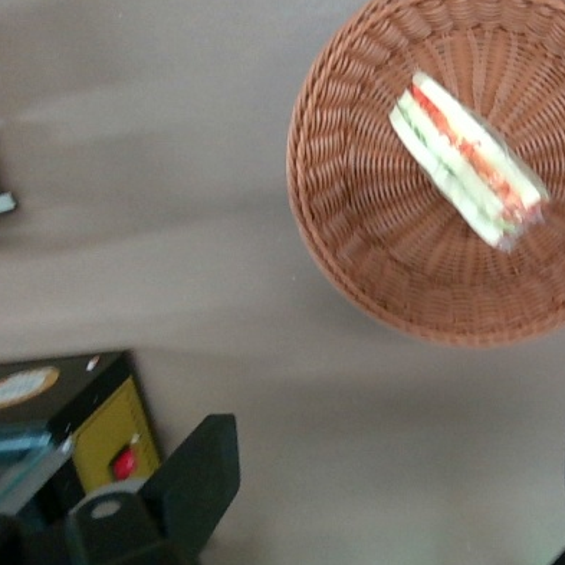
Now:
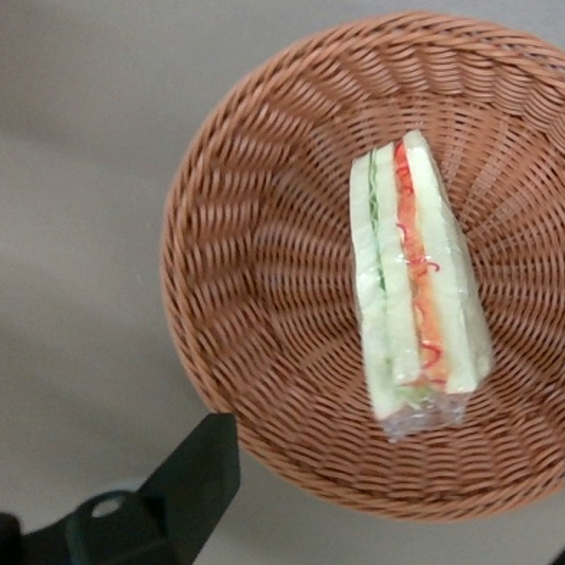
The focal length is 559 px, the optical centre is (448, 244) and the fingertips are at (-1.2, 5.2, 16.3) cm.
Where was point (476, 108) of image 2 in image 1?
[447, 36]
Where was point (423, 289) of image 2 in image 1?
[477, 160]
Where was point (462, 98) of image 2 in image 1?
[434, 35]
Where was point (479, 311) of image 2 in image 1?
[522, 161]
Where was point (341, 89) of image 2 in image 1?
[356, 74]
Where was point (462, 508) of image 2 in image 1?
out of view
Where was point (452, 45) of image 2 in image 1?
[410, 3]
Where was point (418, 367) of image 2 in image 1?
[500, 203]
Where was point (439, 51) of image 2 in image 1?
[404, 12]
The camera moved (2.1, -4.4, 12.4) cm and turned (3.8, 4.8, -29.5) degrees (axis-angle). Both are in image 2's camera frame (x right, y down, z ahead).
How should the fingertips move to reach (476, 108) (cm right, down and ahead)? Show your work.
Same point in image 1: (447, 36)
Lens distortion: small
Without the rotation = (447, 36) rotated by (-3.8, -4.8, 29.5) degrees = (494, 90)
Parallax in x = 494 - 476 = 18 px
Pixels from centre = 494 - 448 = 46 px
Depth = (focal length * move right - pixels from centre * move ahead) / parallax = (559 * 2.1 - 46 * 12.4) / 18 = (1173.9 - 570.4) / 18 = 603.5 / 18 = 33.5 cm
Right of the camera = (x - centre x) * depth / focal length = (476 - 448) * 33.5 / 559 = 1.7 cm
Down from the camera = (y - centre y) * depth / focal length = (108 - 244) * 33.5 / 559 = -8.2 cm
From the fingertips = (right, down, depth) - fingertips = (1.7, -8.2, 33.5) - (-1.2, 5.2, 16.3) = (2.9, -13.4, 17.2) cm
Is that point where the fingertips would close? no
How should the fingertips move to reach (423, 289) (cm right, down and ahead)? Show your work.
Same point in image 1: (477, 160)
Lens distortion: small
Without the rotation = (477, 160) rotated by (-3.8, -4.8, 29.5) degrees = (460, 209)
Parallax in y = 209 - 289 = -80 px
Pixels from centre = 209 - 244 = -35 px
Depth = (focal length * move down - pixels from centre * move ahead) / parallax = (559 * (-4.4) - (-35) * 12.4) / (-80) = (-2459.6 - (-434)) / (-80) = -2025.6 / (-80) = 25.3 cm
Right of the camera = (x - centre x) * depth / focal length = (423 - 448) * 25.3 / 559 = -1.1 cm
Down from the camera = (y - centre y) * depth / focal length = (289 - 244) * 25.3 / 559 = 2.0 cm
From the fingertips = (right, down, depth) - fingertips = (-1.1, 2.0, 25.3) - (-1.2, 5.2, 16.3) = (0.1, -3.2, 9.0) cm
Is that point where the fingertips would close? no
